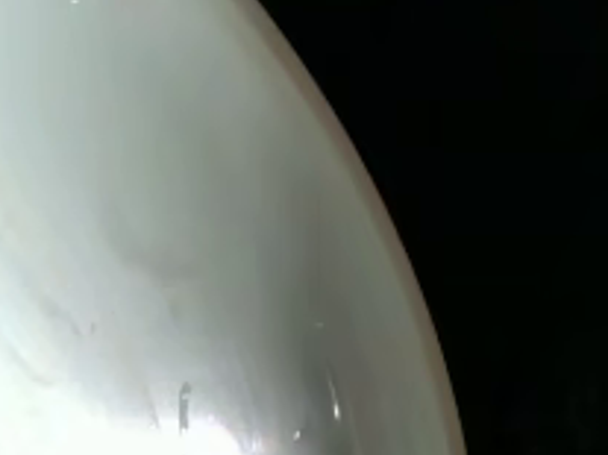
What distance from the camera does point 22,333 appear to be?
0.109 meters

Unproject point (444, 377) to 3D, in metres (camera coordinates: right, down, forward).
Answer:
(0.015, 0.016, 0.098)

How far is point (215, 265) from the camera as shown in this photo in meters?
0.101

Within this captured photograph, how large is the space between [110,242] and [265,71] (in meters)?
0.024

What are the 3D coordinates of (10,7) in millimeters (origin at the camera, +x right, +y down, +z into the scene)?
(-29, -22, 101)

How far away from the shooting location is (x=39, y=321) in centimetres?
10.8

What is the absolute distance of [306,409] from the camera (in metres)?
0.101

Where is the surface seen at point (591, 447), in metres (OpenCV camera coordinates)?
(0.033, 0.025, 0.105)

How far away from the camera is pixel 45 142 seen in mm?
103

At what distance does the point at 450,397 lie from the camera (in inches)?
3.87

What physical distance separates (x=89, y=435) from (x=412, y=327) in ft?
0.127

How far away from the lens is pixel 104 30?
9.9 cm

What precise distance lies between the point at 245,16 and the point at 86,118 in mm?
20

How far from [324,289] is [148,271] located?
0.019m

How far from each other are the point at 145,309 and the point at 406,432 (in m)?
0.030

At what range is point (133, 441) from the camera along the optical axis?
107 mm

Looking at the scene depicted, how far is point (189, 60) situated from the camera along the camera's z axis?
98 millimetres

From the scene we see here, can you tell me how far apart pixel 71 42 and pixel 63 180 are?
14mm
